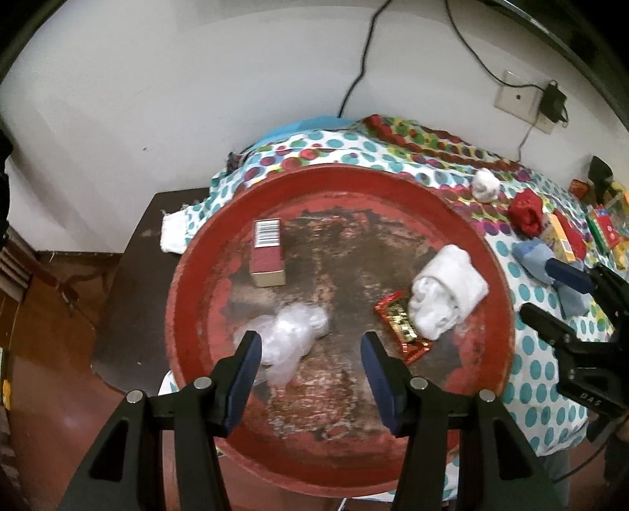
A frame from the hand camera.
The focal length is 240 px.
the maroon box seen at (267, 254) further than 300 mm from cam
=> No
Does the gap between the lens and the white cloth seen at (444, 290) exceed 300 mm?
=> No
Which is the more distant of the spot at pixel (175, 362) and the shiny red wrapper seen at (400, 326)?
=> shiny red wrapper seen at (400, 326)
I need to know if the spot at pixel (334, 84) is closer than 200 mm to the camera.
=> No
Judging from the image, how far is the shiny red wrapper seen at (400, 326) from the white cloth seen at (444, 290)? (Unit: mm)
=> 50
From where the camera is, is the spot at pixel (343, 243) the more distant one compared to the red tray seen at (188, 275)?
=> Yes
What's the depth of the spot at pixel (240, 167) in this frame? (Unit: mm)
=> 363
